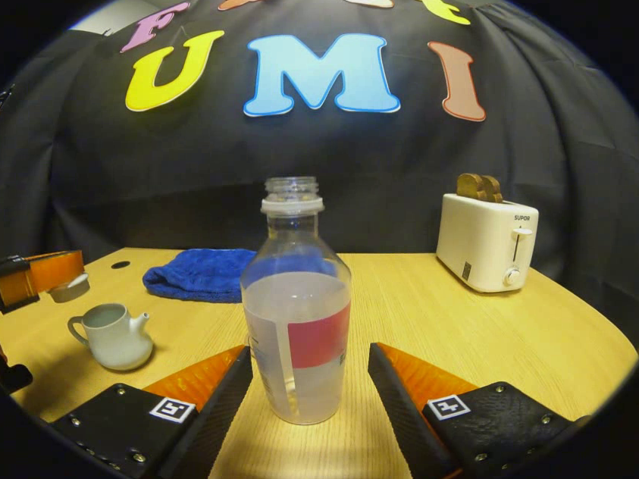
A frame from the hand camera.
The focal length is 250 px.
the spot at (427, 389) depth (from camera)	8.2cm
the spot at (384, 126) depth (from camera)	44.1cm
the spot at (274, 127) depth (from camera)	44.7cm
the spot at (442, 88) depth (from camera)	40.2cm
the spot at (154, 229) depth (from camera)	54.6cm
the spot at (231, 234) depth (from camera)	53.5cm
